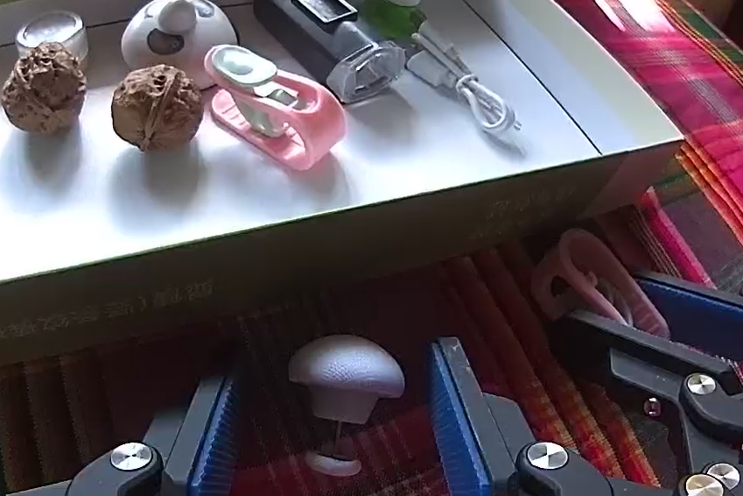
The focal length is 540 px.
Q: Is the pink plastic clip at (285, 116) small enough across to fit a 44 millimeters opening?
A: Yes.
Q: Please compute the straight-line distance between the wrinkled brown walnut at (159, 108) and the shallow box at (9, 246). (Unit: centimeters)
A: 5.9 centimeters.
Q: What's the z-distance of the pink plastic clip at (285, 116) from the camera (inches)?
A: 6.0 inches.
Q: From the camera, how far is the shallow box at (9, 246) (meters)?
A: 0.133 meters.
